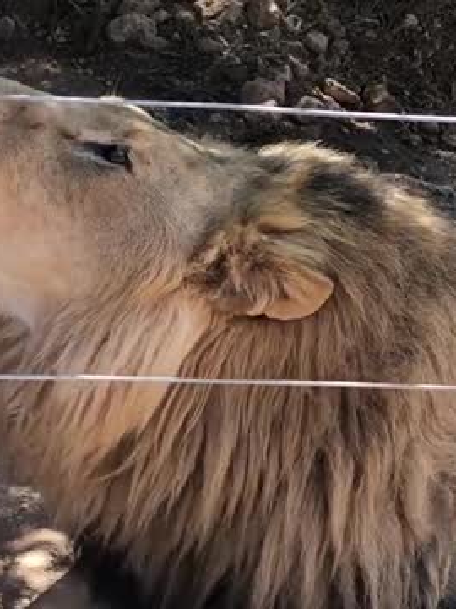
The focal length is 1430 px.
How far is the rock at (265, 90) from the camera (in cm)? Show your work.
Edges: (239, 90), (286, 91)
Physical size ≈ 16.6 cm
Apparent size = √((286 − 239)² + (91 − 90)²) = 47 px
Depth = focal length × physical size ÷ apparent size = 1430 × 16.6 ÷ 47 = 505.1 cm
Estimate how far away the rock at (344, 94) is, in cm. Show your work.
Edges: (322, 80), (361, 105)
Physical size ≈ 17.1 cm
Apparent size = √((361 − 322)² + (105 − 80)²) = 46 px
Depth = focal length × physical size ÷ apparent size = 1430 × 17.1 ÷ 46 = 531.6 cm
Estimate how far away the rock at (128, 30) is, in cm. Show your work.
Edges: (106, 27), (157, 29)
Physical size ≈ 19.2 cm
Apparent size = √((157 − 106)² + (29 − 27)²) = 51 px
Depth = focal length × physical size ÷ apparent size = 1430 × 19.2 ÷ 51 = 538.4 cm
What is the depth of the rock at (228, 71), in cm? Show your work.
Edges: (213, 70), (249, 70)
Physical size ≈ 13.3 cm
Apparent size = 249 − 213 = 36 px
Depth = focal length × physical size ÷ apparent size = 1430 × 13.3 ÷ 36 = 528.3 cm
